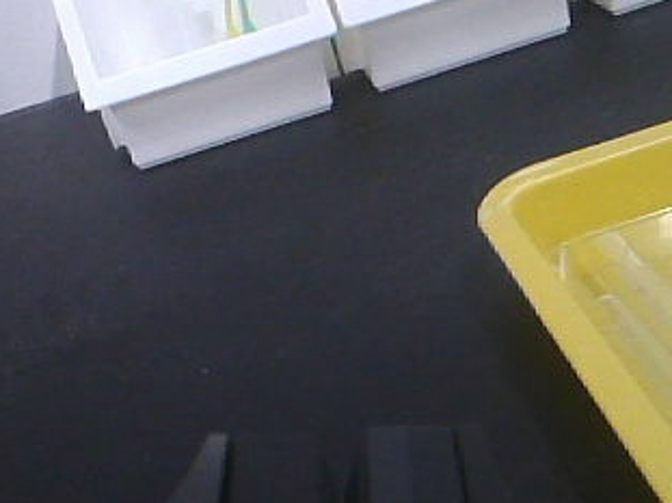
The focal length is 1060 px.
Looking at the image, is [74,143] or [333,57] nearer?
[333,57]

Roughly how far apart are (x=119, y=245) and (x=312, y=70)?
16.4 centimetres

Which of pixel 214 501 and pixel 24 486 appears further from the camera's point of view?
pixel 24 486

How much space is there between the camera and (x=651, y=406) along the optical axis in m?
0.32

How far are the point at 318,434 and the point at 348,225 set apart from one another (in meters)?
0.16

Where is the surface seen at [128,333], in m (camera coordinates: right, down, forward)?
(-0.097, 0.038, 0.498)

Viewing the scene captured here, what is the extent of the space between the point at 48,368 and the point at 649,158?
28.3 centimetres

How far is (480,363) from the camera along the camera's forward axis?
0.40 m

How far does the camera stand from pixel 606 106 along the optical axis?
57.2 centimetres

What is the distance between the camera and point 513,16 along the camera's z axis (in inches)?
26.13

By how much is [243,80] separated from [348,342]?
0.25 m

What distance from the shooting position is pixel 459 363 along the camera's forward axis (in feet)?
1.34

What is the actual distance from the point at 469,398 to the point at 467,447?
0.930 ft

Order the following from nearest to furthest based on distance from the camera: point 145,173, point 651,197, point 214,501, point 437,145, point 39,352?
point 214,501 → point 651,197 → point 39,352 → point 437,145 → point 145,173

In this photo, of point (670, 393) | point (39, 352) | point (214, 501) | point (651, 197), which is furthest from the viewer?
point (39, 352)

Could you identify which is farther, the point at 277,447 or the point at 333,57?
the point at 333,57

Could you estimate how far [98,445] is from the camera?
0.43m

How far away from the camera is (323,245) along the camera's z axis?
52.3cm

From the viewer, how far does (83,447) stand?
16.89 inches

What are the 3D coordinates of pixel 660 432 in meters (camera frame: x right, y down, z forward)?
(0.092, 0.052, 0.305)

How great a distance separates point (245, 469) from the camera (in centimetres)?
10.8

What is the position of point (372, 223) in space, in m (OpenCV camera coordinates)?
(0.018, -0.014, 0.527)

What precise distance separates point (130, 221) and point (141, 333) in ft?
0.41
